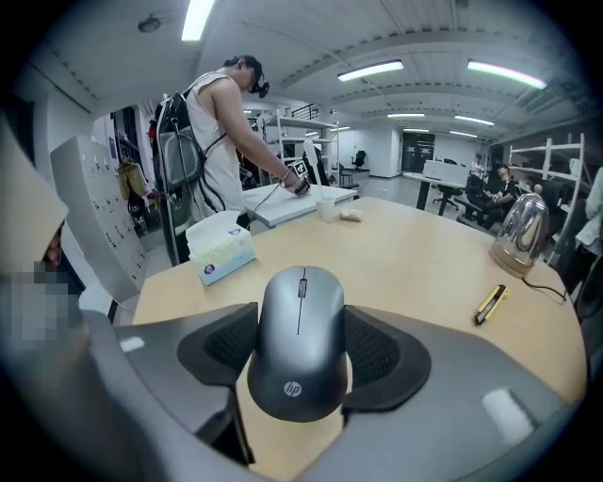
Which of these two is further from the camera: the table at pixel x=404, y=254, the mouse at pixel x=300, y=349? Answer in a sentence. Answer: From the camera's viewpoint, the farther of the table at pixel x=404, y=254 and the mouse at pixel x=300, y=349 is the table.
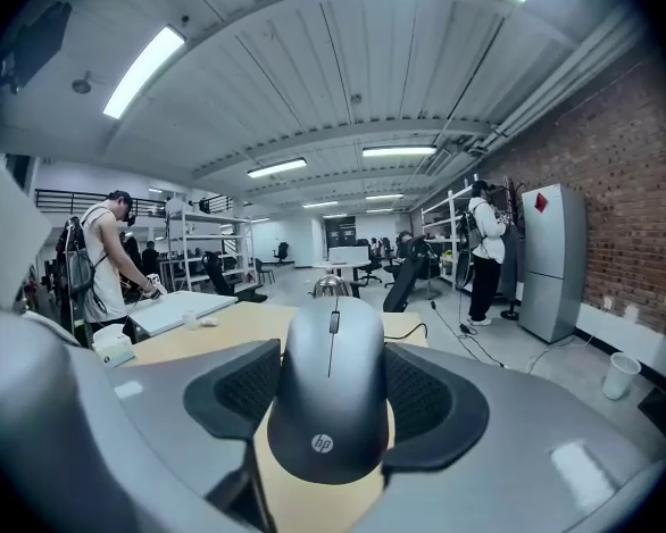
Which of these two is further from the camera: the dark grey computer mouse at pixel x=333, y=383, pixel x=447, y=139? Answer in a sentence. Answer: From the camera's viewpoint, the farther of the dark grey computer mouse at pixel x=333, y=383 and pixel x=447, y=139 is pixel x=447, y=139.
